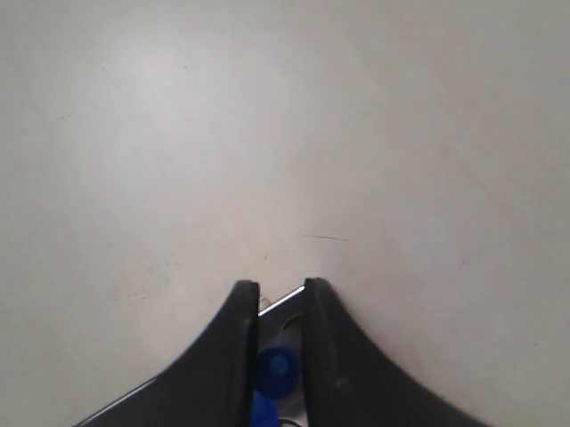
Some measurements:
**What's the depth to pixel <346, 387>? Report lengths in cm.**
Approximately 7.0 centimetres.

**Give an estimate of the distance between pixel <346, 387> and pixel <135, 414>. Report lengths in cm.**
Approximately 3.1 centimetres.

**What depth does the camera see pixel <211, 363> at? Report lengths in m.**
Approximately 0.076 metres.

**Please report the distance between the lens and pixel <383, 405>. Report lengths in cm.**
Approximately 6.5 centimetres.

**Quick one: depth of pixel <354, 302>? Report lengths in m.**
Approximately 0.221 metres.

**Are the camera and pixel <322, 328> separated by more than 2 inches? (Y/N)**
Y.

